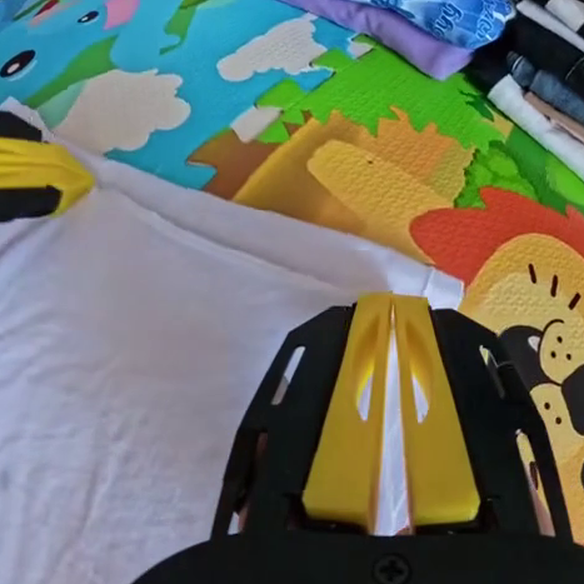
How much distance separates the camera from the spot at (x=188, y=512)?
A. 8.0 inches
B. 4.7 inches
A.
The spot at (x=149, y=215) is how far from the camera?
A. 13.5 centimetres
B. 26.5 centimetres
B.
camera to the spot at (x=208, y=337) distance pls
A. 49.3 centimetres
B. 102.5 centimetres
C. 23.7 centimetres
C.
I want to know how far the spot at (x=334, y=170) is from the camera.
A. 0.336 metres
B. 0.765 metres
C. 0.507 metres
A.
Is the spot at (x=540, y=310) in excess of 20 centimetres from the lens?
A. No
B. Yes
B.
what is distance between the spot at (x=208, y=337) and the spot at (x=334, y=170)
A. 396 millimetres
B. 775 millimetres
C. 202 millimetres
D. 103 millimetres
C.
